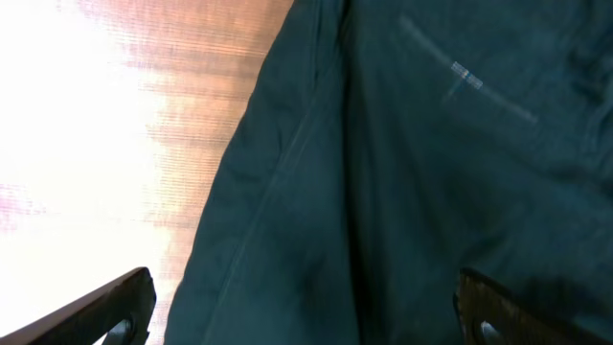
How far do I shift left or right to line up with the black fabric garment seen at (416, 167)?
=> Right by 7.2 cm.
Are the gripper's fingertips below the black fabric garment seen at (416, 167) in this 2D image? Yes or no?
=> Yes.
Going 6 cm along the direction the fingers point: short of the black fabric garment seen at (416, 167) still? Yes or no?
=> Yes.
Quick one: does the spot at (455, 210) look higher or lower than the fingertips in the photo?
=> Higher.
